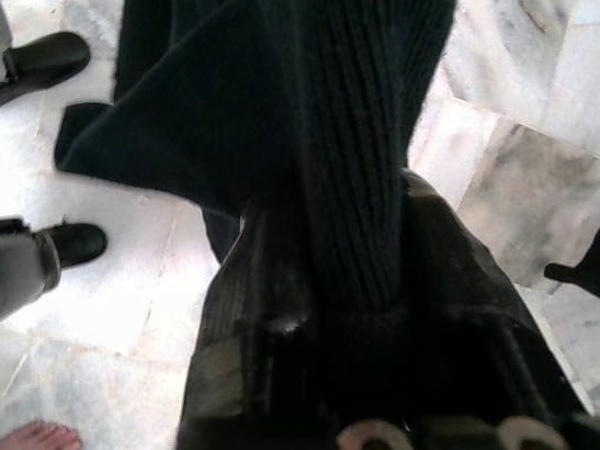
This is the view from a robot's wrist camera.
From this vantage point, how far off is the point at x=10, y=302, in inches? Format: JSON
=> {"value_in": 12.8}
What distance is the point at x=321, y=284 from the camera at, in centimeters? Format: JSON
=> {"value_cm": 6.2}
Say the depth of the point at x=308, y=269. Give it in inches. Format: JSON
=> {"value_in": 2.4}
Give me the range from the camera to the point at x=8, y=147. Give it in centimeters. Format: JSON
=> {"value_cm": 63.4}
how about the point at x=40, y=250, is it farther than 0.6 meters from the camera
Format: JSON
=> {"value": false}
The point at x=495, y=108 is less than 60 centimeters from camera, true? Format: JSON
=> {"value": false}
